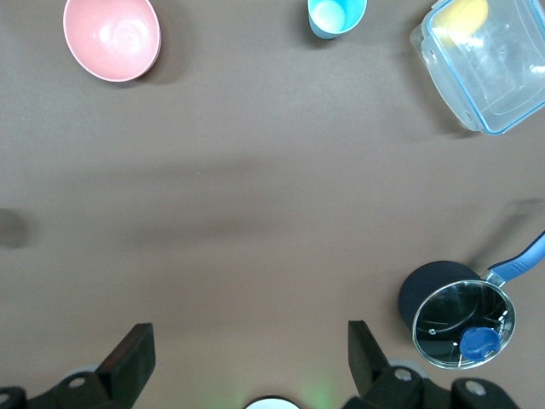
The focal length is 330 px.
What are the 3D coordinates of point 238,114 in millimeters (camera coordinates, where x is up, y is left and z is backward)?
(149, 58, -538)

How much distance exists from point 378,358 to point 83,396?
9.5 centimetres

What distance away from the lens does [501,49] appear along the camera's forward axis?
1.514ft

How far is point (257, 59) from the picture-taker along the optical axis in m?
0.516

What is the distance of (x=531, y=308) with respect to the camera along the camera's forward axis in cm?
62.6

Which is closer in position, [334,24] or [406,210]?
[334,24]

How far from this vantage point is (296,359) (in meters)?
0.661

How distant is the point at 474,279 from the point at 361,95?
0.353 m

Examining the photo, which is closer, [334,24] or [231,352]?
[334,24]

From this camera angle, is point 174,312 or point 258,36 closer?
point 258,36

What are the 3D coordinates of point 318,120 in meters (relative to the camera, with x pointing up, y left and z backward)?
(0.140, -0.071, -0.540)

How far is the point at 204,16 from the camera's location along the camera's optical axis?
1.645 feet

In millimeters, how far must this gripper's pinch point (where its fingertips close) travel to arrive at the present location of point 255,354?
550

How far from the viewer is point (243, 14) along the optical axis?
500 millimetres

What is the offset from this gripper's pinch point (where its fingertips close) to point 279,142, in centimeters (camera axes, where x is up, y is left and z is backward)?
(16.5, -1.9, -38.6)

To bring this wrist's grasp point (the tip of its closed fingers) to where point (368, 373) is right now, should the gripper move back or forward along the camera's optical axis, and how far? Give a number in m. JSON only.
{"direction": "back", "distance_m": 0.047}

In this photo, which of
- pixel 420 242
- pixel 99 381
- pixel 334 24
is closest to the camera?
pixel 99 381

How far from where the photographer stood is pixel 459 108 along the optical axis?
481mm

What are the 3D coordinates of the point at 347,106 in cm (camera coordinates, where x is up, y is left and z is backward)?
(16.2, -11.7, -53.3)

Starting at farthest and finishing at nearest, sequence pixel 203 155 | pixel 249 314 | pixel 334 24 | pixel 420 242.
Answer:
pixel 249 314 → pixel 420 242 → pixel 203 155 → pixel 334 24

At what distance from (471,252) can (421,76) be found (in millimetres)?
327

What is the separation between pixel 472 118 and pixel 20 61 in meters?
0.701

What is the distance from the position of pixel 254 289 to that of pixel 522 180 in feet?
1.674

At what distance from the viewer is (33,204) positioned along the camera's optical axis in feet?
1.905

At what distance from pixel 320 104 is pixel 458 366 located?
51.5cm

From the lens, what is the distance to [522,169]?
1.826 ft

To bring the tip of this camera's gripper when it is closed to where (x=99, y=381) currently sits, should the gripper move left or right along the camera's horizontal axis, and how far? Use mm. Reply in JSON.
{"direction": "left", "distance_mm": 46}
